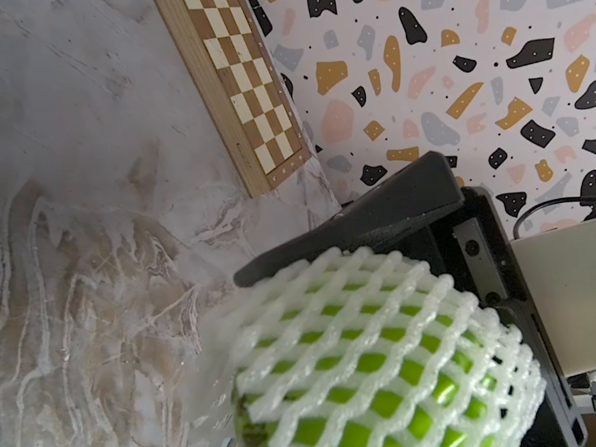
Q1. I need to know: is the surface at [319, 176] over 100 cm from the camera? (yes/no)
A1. No

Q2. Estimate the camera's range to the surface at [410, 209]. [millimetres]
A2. Estimated at 144 mm.

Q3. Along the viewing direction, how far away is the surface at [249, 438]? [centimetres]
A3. 9.4 cm or so.

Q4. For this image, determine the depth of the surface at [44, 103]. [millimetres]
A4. 328 mm.

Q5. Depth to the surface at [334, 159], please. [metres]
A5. Its depth is about 0.720 m.

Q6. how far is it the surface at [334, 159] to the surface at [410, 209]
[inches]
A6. It comes to 23.0 in.

